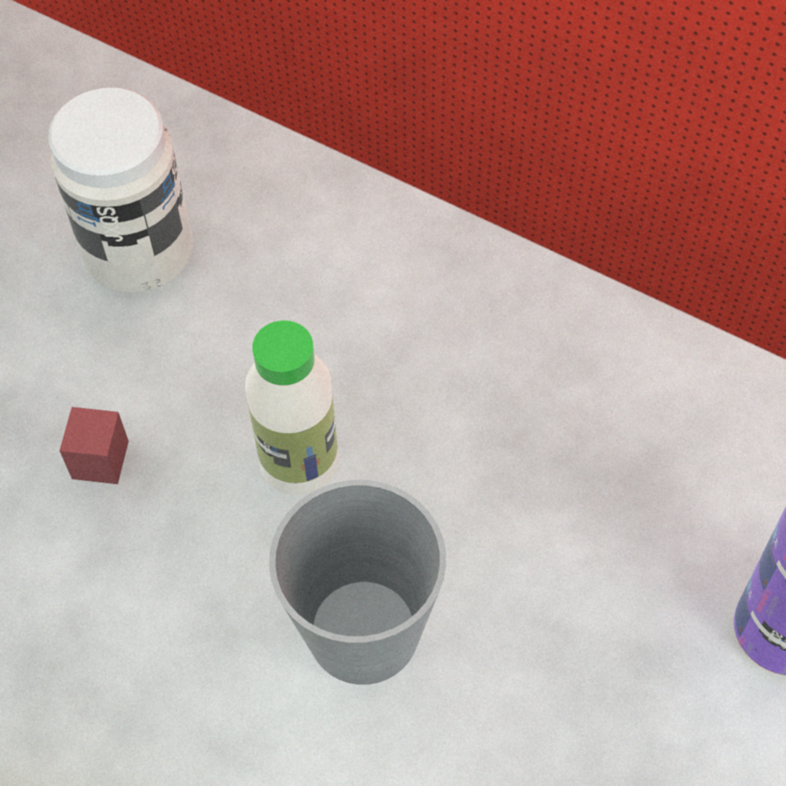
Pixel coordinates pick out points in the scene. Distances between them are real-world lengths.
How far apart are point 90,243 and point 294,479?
0.185m

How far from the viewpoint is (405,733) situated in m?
0.739

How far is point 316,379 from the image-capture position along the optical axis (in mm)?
732

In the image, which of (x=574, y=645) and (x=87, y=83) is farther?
(x=87, y=83)

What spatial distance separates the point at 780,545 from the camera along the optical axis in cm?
66.6

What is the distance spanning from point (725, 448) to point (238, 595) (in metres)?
0.282

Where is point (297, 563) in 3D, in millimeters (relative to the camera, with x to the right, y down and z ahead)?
(-47, 84, 724)

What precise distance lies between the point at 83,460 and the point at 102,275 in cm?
12.8

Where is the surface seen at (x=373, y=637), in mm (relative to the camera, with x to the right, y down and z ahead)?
(-9, 111, 667)

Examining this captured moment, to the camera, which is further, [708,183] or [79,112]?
[708,183]

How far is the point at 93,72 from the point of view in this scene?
3.181 ft

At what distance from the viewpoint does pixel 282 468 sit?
0.783 metres

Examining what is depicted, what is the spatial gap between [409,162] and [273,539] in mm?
715

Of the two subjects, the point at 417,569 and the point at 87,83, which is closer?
the point at 417,569

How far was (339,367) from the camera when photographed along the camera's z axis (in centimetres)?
85.0

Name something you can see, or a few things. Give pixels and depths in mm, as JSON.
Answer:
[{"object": "bottle", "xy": [291, 409], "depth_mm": 732}, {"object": "jar", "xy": [121, 189], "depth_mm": 795}]

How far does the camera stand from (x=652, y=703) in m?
0.745

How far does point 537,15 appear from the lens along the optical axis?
110.7 cm
